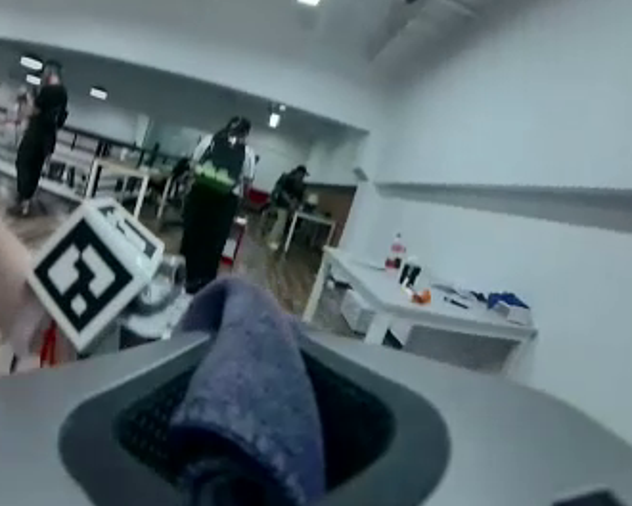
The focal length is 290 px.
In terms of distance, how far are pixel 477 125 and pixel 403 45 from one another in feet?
6.09

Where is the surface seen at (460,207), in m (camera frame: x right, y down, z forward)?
(1.174, -0.323, 2.283)

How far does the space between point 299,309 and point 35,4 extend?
19.209 feet

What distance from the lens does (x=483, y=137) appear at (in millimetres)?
2009

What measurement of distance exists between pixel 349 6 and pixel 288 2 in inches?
32.31

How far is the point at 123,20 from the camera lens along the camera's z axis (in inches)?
102.16

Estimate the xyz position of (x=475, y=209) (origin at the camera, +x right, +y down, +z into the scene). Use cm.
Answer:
(121.0, -28.1, 211.0)

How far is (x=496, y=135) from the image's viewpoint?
1.87m

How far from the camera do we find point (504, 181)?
5.875ft

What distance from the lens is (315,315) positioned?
2885 mm

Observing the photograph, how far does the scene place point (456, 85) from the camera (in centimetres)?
233.8

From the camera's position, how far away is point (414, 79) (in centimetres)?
310.2

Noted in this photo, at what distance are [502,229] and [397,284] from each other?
2.986ft

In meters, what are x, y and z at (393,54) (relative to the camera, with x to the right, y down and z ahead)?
(1.156, -2.567, 3.324)

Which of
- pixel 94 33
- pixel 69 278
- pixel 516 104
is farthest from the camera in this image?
pixel 94 33

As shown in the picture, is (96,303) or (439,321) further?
(439,321)

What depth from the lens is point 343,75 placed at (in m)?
3.53

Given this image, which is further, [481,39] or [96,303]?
[481,39]

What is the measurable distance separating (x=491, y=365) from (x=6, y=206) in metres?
4.57

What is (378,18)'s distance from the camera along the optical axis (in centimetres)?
275.3

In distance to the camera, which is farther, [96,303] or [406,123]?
[406,123]

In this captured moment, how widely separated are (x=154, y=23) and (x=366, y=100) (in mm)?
3227

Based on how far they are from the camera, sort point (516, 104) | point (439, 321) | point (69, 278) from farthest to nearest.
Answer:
point (516, 104), point (439, 321), point (69, 278)
